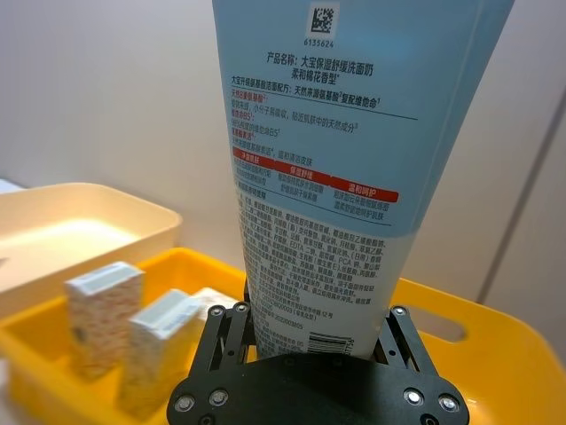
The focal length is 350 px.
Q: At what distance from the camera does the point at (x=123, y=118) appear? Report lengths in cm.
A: 60.4 cm
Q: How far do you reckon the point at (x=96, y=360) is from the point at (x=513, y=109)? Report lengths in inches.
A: 19.7 in
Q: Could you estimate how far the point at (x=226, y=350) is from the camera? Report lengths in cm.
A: 13.3 cm
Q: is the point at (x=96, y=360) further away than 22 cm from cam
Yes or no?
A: Yes
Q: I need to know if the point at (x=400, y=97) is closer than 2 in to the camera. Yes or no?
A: No
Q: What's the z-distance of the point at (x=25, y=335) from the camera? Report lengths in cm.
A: 31.2 cm
